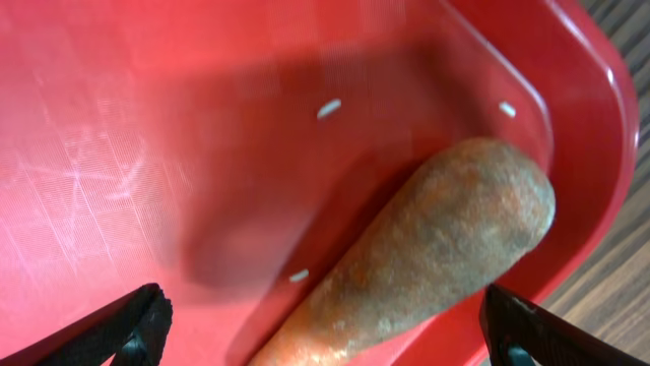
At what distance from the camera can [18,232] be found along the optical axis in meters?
0.098

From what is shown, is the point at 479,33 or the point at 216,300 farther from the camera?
the point at 216,300

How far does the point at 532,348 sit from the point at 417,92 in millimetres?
71

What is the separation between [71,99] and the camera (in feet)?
0.288

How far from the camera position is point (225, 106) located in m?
0.093

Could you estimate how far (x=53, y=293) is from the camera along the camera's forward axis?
106 mm

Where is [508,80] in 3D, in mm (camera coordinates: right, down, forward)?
(56, -31, 100)

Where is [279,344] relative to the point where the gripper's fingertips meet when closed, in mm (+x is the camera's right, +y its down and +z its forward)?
(-14, 19, 13)

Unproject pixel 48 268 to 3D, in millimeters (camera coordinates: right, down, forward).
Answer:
(-88, 27, 103)

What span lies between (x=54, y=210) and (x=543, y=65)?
0.149m

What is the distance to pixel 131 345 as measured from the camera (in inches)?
3.19

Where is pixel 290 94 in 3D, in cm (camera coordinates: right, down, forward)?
(-1.0, -2.6, 9.4)

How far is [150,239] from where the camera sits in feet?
0.341

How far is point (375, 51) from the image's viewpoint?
9.3cm

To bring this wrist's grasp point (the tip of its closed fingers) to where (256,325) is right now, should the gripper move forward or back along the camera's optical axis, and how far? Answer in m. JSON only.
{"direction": "forward", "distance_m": 0.024}

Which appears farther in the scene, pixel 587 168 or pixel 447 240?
pixel 587 168

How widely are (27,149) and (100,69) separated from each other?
0.032 meters

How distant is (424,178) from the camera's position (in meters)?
0.091

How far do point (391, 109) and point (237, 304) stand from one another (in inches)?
3.31

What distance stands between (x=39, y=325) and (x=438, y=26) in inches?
6.23

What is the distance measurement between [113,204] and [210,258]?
1.32 inches

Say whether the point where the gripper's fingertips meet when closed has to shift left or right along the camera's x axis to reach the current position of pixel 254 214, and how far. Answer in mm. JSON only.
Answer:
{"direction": "left", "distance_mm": 22}

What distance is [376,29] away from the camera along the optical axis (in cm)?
9.1

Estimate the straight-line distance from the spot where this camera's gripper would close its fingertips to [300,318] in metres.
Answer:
0.015

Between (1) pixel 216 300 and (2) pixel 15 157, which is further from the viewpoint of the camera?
(1) pixel 216 300
